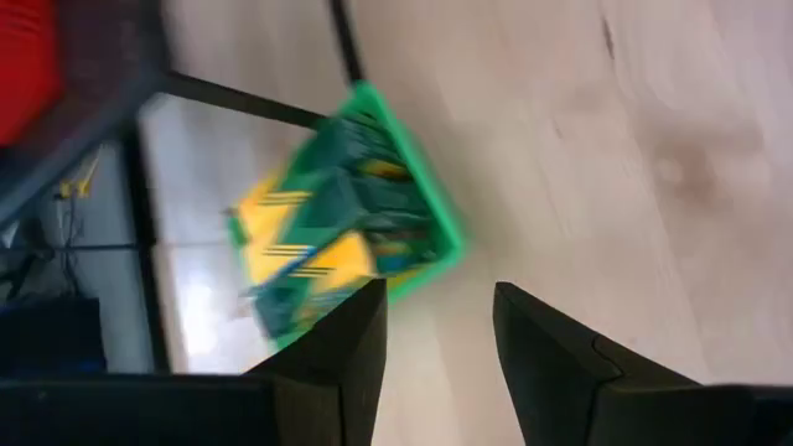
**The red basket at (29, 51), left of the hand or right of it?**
left

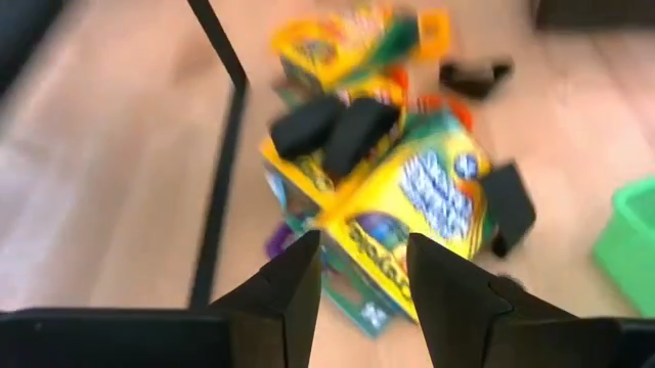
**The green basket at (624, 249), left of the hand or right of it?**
right

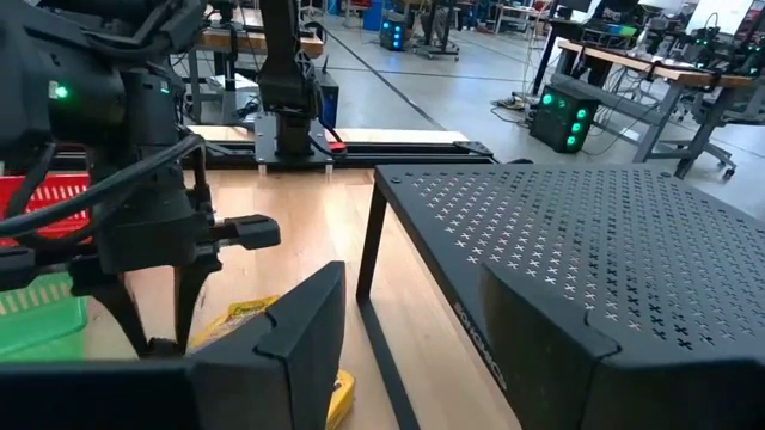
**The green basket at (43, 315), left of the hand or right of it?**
left

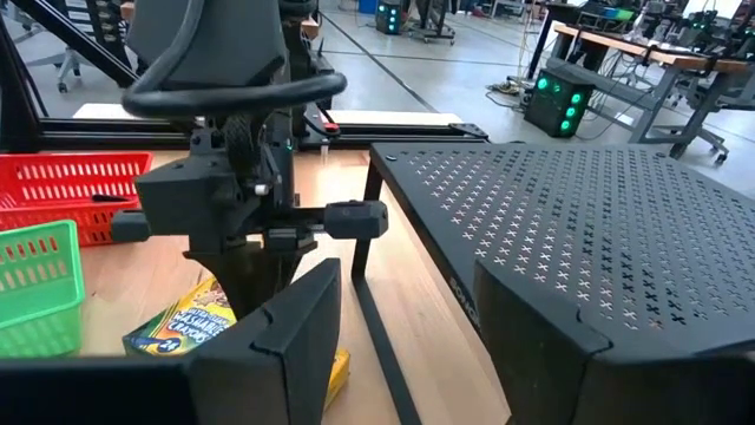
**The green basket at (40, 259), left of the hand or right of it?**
left

